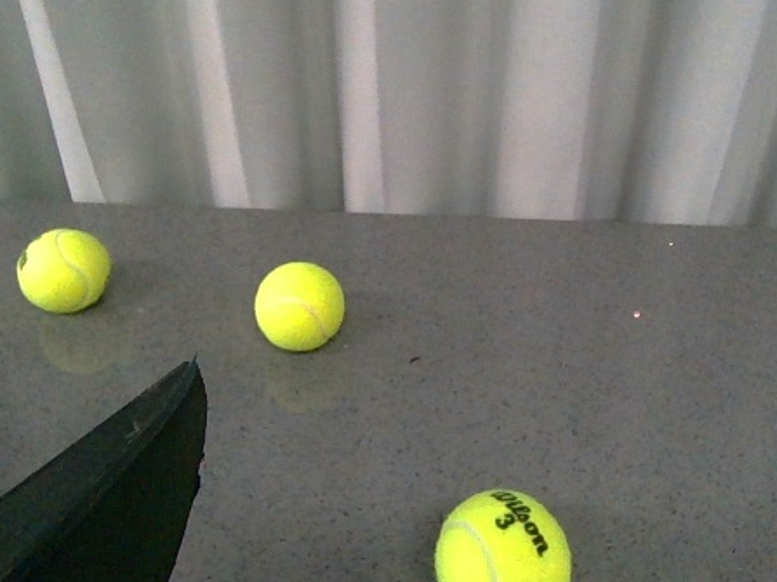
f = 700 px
1. how much further does the gripper need to advance to be level with the yellow ball @ <501, 556>
1. 0.23 m 2. 0.13 m 3. 0.41 m
2
2. What two moves in the plane at right angles to the fingers would put the TCP in line with the yellow ball @ <501, 556>?
1. right: 0.03 m, down: 0.22 m 2. left: 0.03 m, up: 0.22 m 3. left: 0.03 m, down: 0.22 m 4. right: 0.03 m, up: 0.22 m
1
